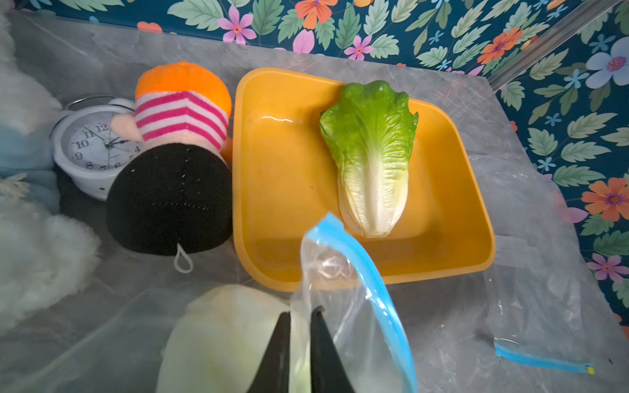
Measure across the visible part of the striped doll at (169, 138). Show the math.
True size ~ 16.1 cm
Edge pixels: (169, 64), (169, 254)
Size in pixels = 254 - 64 = 190 px
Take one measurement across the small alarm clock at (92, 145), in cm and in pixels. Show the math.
True size ~ 9.3 cm
Edge pixels: (70, 176), (126, 99)
Size in pixels = sqrt((126 - 70)**2 + (176 - 99)**2) = 95 px
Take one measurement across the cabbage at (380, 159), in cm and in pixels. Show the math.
True size ~ 9.7 cm
Edge pixels: (331, 152), (408, 163)
Size in pixels = sqrt((408 - 331)**2 + (163 - 152)**2) = 78 px
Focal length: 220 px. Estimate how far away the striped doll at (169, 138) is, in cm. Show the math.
Depth = focal length * true size / size in pixels = 220 * 16.1 / 190 = 18.6 cm
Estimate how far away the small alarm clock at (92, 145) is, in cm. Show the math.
Depth = focal length * true size / size in pixels = 220 * 9.3 / 95 = 21.5 cm
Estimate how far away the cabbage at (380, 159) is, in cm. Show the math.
Depth = focal length * true size / size in pixels = 220 * 9.7 / 78 = 27.4 cm
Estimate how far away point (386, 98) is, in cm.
27.6
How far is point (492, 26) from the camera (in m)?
0.473
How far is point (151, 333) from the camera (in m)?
0.212
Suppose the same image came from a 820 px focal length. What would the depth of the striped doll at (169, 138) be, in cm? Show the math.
Depth = focal length * true size / size in pixels = 820 * 16.1 / 190 = 69.5 cm
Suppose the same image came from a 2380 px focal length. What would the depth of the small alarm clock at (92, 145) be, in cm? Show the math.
Depth = focal length * true size / size in pixels = 2380 * 9.3 / 95 = 233.0 cm
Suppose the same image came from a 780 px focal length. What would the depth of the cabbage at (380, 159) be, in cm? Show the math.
Depth = focal length * true size / size in pixels = 780 * 9.7 / 78 = 97.0 cm
